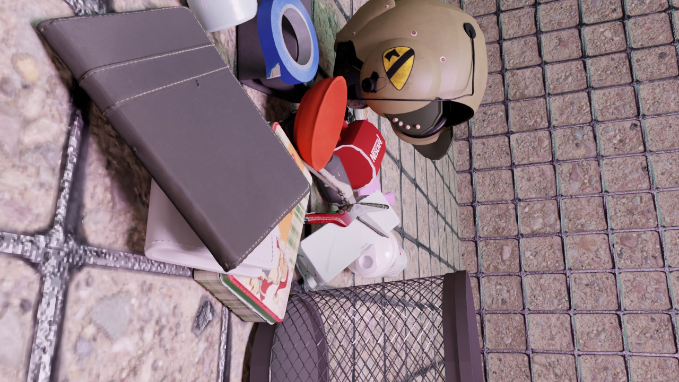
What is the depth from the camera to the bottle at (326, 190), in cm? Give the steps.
Edges: (334, 154), (341, 206)
True size parallel to the image plane ≈ 8.2 cm
Size in pixels = √((341 - 334)² + (206 - 154)²) = 52 px
Focal length ≈ 490 px
Distance from the camera = focal length × true size / size in pixels = 490 × 8.2 / 52 = 77.3 cm
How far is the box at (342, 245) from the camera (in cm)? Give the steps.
Edges: (300, 272), (392, 208)
True size parallel to the image plane ≈ 16.4 cm
Size in pixels = √((392 - 300)² + (272 - 208)²) = 112 px
Distance from the camera = focal length × true size / size in pixels = 490 × 16.4 / 112 = 71.7 cm
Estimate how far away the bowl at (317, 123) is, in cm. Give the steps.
Edges: (338, 76), (314, 170)
True size parallel to the image plane ≈ 12.2 cm
Size in pixels = √((338 - 314)² + (170 - 76)²) = 97 px
Distance from the camera = focal length × true size / size in pixels = 490 × 12.2 / 97 = 61.6 cm
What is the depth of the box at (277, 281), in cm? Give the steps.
Edges: (276, 123), (249, 321)
True size parallel to the image plane ≈ 22.2 cm
Size in pixels = √((276 - 249)² + (321 - 123)²) = 200 px
Distance from the camera = focal length × true size / size in pixels = 490 × 22.2 / 200 = 54.4 cm
